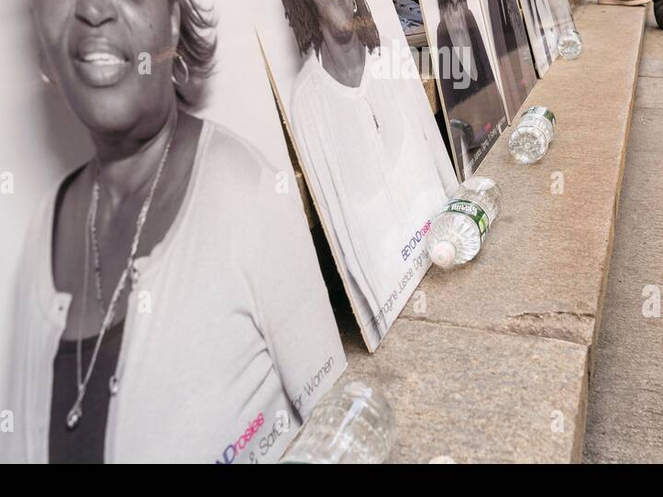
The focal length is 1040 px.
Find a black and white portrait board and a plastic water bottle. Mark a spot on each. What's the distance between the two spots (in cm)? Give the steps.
Black and white portrait board: pixel (337, 68), depth: about 128.8 cm
Plastic water bottle: pixel (346, 429), depth: about 100.8 cm
Difference in the image plane: about 36.1 cm
Depth difference = 128.8 - 100.8 = 28.0 cm
Straight-line distance = sqrt(difference in the image plane^2 + depth difference^2) = sqrt(36.1^2 + 28.0^2) = 45.7 cm
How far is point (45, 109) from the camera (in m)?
0.847
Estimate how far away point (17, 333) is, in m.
0.793
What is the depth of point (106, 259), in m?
0.866
